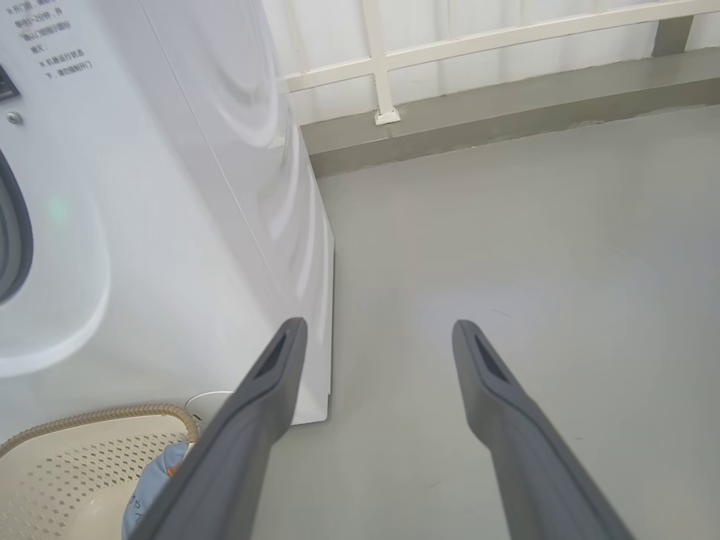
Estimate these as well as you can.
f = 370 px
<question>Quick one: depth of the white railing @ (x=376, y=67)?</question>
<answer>roughly 943 millimeters</answer>
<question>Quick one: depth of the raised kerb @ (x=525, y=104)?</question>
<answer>roughly 1012 millimeters</answer>
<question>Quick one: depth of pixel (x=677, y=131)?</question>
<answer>roughly 884 millimeters</answer>
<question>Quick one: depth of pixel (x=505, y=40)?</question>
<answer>roughly 933 millimeters</answer>
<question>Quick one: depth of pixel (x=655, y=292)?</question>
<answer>roughly 537 millimeters</answer>
